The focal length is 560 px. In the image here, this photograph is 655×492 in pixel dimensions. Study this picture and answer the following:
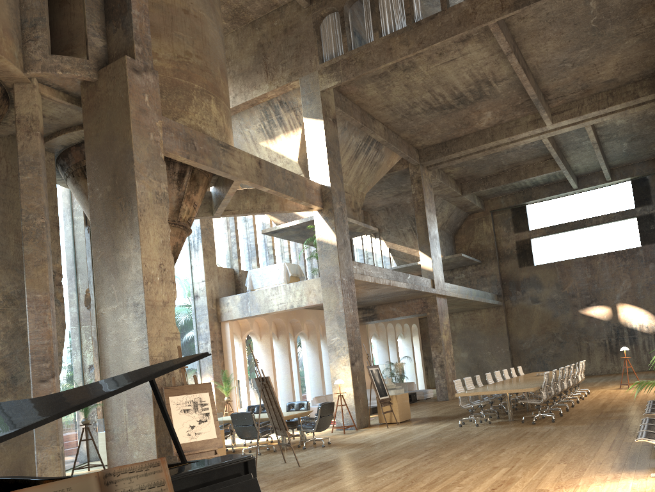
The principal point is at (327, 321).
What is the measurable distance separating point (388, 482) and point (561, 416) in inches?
257

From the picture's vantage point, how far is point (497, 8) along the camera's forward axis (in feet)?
40.5

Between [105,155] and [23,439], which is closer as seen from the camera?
[105,155]

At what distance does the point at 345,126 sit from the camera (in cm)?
1761

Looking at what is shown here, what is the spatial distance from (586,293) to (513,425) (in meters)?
17.5

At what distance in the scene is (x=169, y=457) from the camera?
803 centimetres

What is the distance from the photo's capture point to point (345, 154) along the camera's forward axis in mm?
18413

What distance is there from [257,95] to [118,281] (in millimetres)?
9499

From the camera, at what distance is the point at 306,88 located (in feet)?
49.0

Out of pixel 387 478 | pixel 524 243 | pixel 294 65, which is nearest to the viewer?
pixel 387 478

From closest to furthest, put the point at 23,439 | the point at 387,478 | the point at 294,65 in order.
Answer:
the point at 387,478
the point at 23,439
the point at 294,65

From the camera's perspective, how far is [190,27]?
1120cm

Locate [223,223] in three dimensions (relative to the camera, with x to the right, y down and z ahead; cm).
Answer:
(-1028, -970, 5558)

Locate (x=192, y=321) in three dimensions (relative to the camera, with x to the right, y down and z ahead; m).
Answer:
(-13.61, -0.02, 56.80)

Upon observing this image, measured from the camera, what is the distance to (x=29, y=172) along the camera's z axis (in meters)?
8.43

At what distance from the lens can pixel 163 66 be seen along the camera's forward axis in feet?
34.9

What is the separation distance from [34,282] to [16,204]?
2881 millimetres

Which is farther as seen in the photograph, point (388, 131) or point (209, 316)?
point (388, 131)

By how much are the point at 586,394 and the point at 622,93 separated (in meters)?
9.48

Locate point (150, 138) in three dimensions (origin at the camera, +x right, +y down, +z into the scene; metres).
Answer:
(-2.69, -2.78, 8.54)

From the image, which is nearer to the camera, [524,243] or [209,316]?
[209,316]

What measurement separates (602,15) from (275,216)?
10.4 meters

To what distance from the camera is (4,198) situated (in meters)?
10.1
